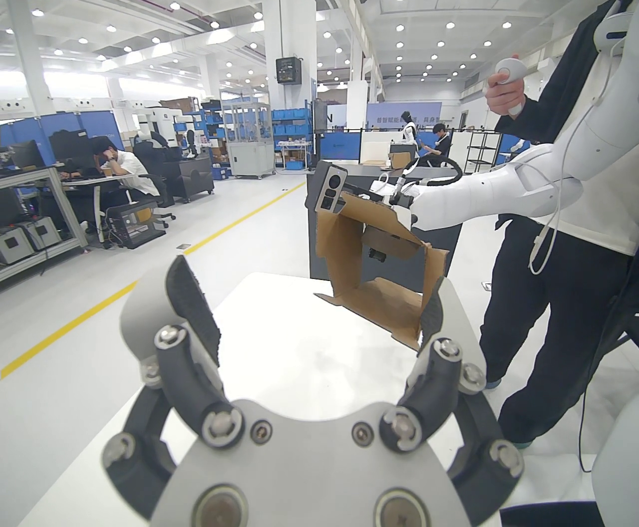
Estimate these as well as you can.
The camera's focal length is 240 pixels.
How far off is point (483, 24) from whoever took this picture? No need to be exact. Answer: 15 feet
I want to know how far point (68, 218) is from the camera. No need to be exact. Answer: 7 feet
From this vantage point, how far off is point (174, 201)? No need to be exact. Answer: 13 feet
